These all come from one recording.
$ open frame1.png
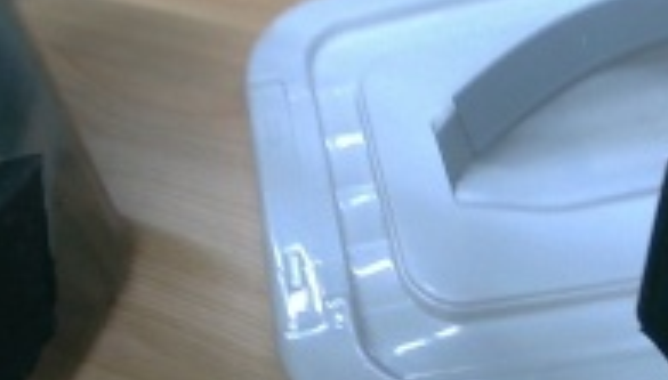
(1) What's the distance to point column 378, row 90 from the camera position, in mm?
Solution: Roughly 259 mm
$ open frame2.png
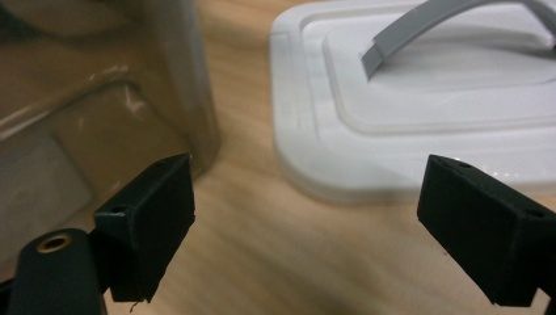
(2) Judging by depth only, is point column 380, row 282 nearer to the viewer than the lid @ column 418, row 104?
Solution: Yep
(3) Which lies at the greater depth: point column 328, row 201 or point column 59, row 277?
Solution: Point column 328, row 201
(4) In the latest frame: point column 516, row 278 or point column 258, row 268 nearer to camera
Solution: Point column 516, row 278
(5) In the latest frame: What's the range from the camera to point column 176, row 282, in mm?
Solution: Roughly 123 mm
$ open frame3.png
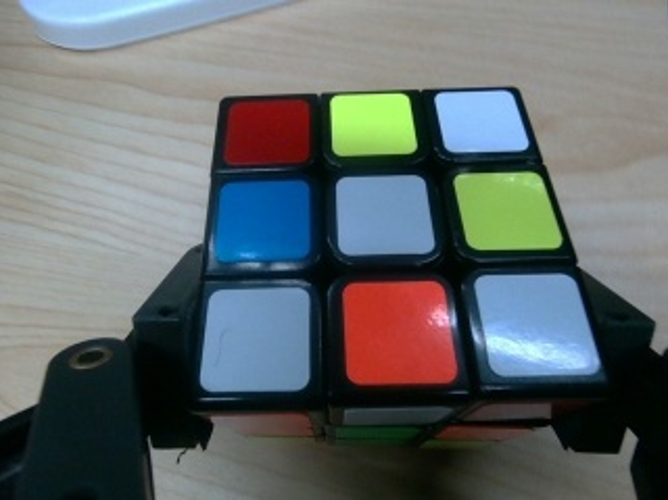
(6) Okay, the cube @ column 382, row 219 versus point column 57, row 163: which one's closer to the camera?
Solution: The cube @ column 382, row 219
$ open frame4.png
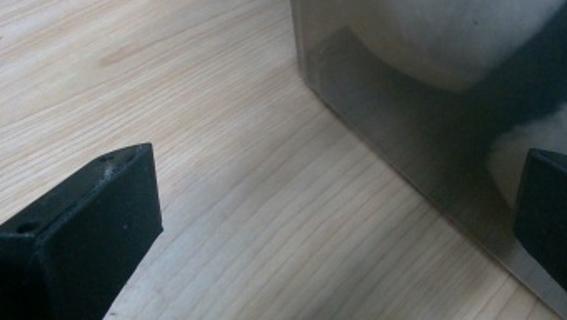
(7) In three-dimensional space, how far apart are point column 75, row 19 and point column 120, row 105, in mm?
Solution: Roughly 73 mm
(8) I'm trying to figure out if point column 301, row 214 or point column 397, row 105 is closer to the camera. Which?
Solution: Point column 397, row 105
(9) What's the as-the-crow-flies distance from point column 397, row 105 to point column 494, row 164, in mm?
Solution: Roughly 40 mm
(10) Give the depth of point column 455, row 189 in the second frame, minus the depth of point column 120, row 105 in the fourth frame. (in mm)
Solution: -105 mm
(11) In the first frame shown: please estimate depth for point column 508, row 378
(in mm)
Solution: Roughly 196 mm
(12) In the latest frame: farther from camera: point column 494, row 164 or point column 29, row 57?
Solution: Point column 29, row 57
